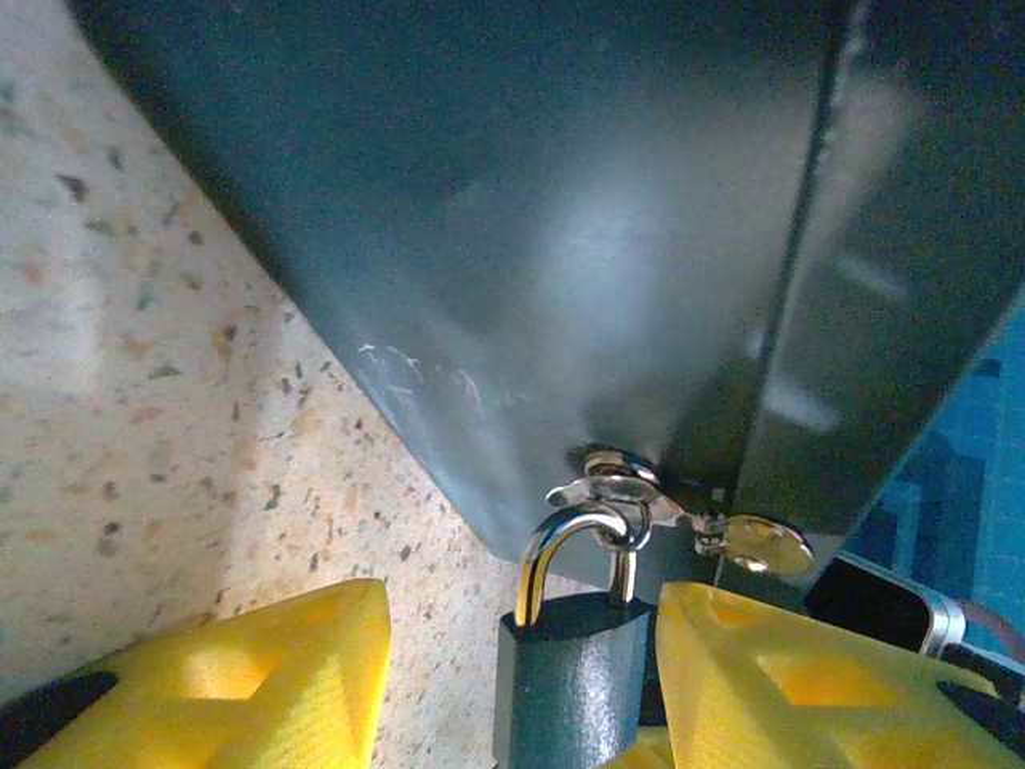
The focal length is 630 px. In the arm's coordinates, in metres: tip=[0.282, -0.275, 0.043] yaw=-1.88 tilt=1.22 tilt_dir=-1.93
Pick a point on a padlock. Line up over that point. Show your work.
Padlock: pixel (569, 686)
Where the gripper would land: (520, 612)
Gap right in the image ≈ -0.006 m (measured in the arm's xy plane; from this camera angle, the point appears right of the landing spot)
Gap up in the image ≈ -0.005 m
Image right, in the arm's axes = (cos(yaw), sin(yaw)) = (cos(-1.88), sin(-1.88)) = (-0.304, -0.953)
Image up, in the arm's axes = (-sin(yaw), cos(yaw)) = (0.953, -0.304)
Move = gap right * image right + gap up * image up = -0.006 * (-0.304, -0.953) + (-0.005) * (0.953, -0.304) = (-0.003, 0.007) m
Target = tip + move = (0.282, -0.275) + (-0.003, 0.007) = (0.279, -0.268) m
Distance to move = sqrt((-0.003)^2 + 0.007^2) = 0.008 m
Lined up already (within 0.02 m)? 0.008 < 0.02, so yes
